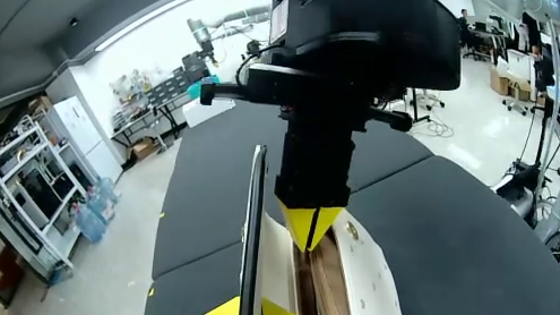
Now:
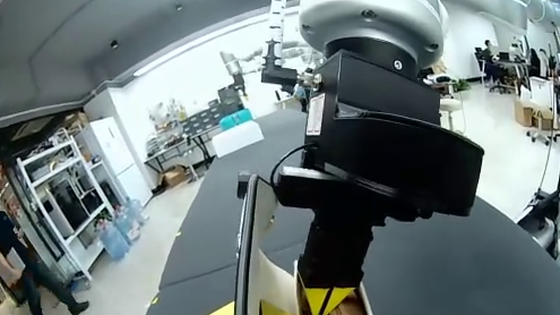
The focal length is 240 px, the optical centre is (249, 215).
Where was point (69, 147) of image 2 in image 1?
[35, 134]
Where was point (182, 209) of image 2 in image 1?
[155, 181]
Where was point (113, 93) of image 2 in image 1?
[75, 71]
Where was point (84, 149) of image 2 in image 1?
[50, 133]
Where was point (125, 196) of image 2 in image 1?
[95, 176]
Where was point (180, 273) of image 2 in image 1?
[172, 259]
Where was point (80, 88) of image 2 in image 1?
[41, 72]
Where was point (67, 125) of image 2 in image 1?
[30, 111]
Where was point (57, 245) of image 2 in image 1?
[34, 237]
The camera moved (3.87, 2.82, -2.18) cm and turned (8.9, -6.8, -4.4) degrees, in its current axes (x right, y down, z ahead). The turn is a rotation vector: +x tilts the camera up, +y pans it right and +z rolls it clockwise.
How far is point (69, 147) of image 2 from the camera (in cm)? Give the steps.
Same point in image 1: (35, 134)
Lens distortion: too large to triangulate
Depth ≈ 304.8 cm
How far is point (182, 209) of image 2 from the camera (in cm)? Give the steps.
Same point in image 1: (155, 181)
Lens distortion: too large to triangulate
Depth ≈ 349.7 cm
